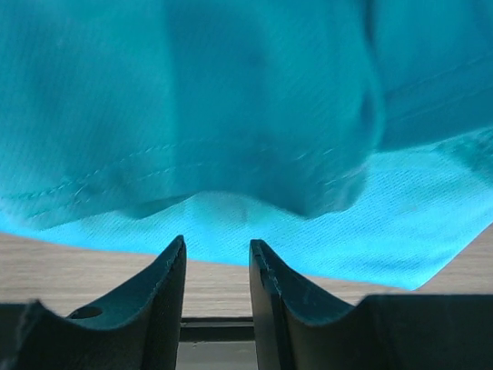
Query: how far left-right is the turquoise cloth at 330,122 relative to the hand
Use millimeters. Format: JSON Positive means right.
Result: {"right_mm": 27}
